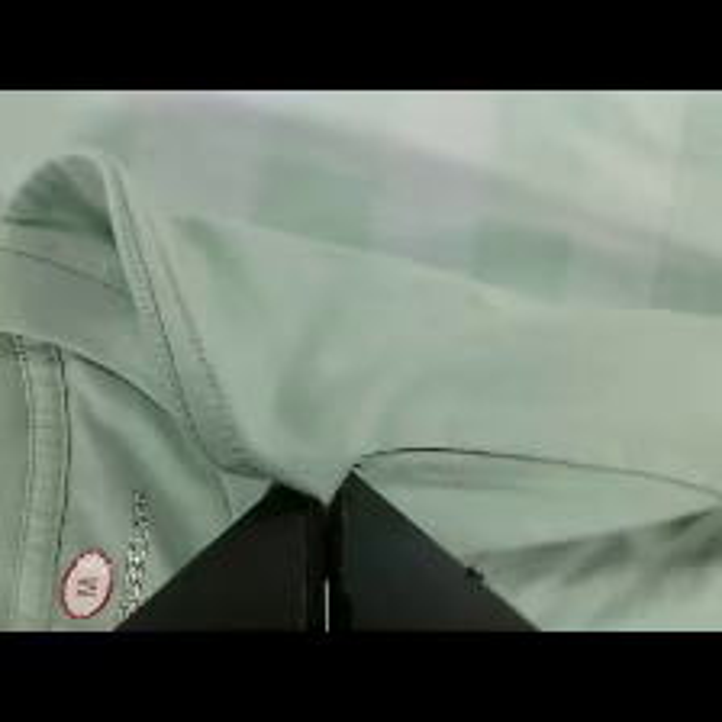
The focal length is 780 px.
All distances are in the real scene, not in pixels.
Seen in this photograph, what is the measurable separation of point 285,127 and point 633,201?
0.431 ft

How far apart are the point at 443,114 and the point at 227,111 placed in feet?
0.235

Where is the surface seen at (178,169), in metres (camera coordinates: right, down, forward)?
(-0.046, -0.060, 0.227)

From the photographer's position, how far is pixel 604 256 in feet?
0.914

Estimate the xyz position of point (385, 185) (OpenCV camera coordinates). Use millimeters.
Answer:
(16, -61, 249)

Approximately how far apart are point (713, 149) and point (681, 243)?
38 millimetres

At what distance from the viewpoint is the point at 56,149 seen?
21.5cm

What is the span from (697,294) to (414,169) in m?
0.125

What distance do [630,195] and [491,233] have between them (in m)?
0.059

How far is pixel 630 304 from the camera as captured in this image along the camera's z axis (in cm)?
28.3

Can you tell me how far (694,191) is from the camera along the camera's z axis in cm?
29.0

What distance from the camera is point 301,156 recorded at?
240mm

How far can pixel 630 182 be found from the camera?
280 millimetres

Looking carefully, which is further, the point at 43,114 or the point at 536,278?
the point at 536,278

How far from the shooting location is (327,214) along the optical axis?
0.797 feet

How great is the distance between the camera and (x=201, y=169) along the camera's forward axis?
22.9 cm

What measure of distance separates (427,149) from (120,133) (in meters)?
0.097

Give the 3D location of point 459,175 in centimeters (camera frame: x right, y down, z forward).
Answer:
(4.1, -6.6, 25.8)

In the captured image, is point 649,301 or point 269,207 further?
point 649,301

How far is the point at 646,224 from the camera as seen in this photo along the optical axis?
284mm

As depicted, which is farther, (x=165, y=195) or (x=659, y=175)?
(x=659, y=175)
